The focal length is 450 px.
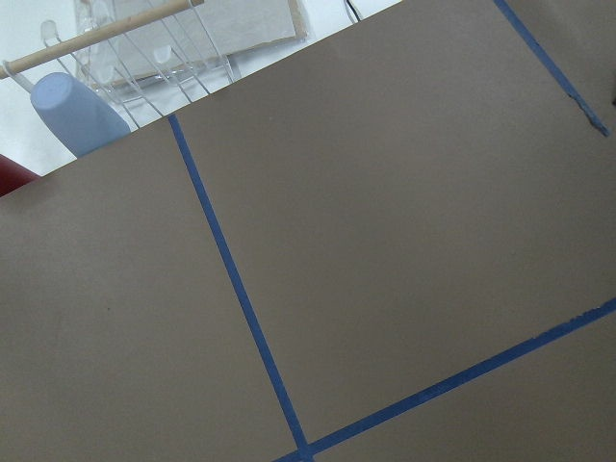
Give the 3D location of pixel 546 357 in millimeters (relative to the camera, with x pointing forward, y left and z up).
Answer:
(402, -214, -112)

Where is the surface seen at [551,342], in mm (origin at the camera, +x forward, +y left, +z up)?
(405, -220, -98)

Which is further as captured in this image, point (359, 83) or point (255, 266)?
point (359, 83)

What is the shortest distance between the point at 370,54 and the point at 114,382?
45.4cm

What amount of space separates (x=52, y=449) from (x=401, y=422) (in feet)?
1.134

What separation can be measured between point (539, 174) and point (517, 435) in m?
0.248

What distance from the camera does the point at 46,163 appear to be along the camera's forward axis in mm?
637

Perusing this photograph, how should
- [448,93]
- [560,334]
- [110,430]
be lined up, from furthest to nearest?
[448,93]
[110,430]
[560,334]

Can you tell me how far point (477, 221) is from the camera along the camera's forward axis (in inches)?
17.55

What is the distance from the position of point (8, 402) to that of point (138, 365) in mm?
147

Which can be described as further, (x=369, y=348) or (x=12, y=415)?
(x=12, y=415)

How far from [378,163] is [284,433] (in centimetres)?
28.7

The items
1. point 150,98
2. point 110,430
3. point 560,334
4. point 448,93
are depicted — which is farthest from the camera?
point 150,98

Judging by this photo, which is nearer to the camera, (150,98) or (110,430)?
(110,430)

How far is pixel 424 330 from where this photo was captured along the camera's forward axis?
16.70 inches

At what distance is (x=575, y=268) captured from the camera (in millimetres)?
420

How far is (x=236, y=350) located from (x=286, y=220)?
0.142 metres

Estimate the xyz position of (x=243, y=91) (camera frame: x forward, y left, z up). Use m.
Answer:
(0.532, 0.078, 0.168)

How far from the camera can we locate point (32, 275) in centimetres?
50.4

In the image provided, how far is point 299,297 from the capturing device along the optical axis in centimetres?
45.1

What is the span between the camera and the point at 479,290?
42.7cm

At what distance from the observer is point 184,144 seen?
0.523 meters

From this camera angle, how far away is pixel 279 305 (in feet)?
1.483
